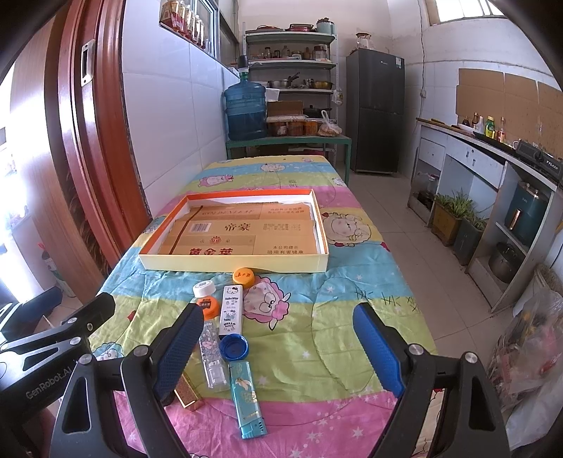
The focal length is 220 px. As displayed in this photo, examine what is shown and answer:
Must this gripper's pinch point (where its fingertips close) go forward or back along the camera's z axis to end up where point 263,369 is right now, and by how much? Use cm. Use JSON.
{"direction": "forward", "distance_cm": 6.7}

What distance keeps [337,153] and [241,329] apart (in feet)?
8.682

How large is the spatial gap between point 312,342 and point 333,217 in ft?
0.916

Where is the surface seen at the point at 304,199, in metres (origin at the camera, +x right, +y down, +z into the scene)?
(0.056, -0.106, 0.479)

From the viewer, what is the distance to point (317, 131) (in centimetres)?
129.3

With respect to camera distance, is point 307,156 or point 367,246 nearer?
point 367,246

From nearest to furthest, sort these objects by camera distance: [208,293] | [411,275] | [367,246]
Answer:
[208,293], [367,246], [411,275]

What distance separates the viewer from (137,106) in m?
0.349

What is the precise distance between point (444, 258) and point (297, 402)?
1.368 m

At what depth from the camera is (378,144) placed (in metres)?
2.045

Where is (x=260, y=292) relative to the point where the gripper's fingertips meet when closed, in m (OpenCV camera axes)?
(-0.026, 0.025, 0.150)

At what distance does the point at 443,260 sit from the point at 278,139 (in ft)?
4.233

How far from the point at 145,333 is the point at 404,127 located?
286.6cm

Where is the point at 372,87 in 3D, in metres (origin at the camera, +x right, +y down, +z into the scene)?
(0.968, -1.657, 1.657)

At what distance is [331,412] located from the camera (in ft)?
0.503

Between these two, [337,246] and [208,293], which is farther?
[337,246]

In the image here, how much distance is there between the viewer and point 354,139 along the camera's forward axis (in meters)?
2.073

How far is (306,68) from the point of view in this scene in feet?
6.238

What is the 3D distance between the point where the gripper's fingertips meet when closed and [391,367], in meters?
0.077

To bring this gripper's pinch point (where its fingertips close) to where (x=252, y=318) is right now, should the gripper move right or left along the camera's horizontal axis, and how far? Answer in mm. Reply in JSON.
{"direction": "left", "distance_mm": 35}

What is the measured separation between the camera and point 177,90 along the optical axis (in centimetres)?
52.7

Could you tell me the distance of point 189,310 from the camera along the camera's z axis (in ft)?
0.339

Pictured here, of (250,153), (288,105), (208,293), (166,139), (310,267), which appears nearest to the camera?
(208,293)

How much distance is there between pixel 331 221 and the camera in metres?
0.421

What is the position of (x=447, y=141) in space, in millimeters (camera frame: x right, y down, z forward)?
(1074, -673, 945)

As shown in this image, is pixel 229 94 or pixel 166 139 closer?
pixel 166 139

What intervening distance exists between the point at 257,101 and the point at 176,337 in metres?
1.439
